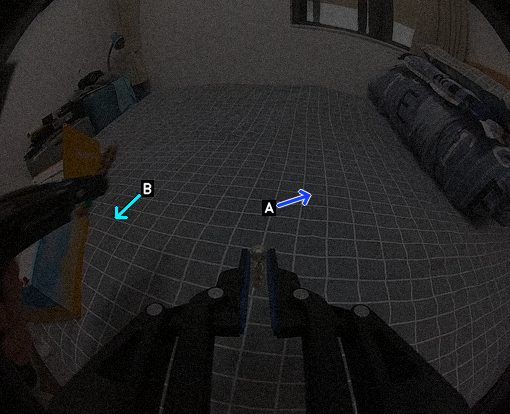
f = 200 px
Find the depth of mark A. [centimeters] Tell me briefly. Somewhere near 38.2 cm.
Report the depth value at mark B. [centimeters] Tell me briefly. Depth: 32.9 cm.
